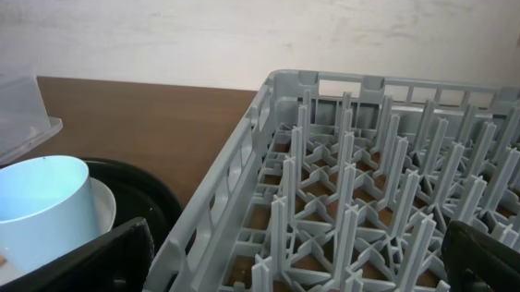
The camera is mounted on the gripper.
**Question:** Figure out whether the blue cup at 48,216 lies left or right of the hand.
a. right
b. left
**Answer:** b.

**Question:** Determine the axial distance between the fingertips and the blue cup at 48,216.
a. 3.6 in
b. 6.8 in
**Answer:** a.

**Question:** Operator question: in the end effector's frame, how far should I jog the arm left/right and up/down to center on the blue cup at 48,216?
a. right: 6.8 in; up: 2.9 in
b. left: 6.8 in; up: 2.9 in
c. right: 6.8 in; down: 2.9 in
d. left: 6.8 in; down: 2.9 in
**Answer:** d.

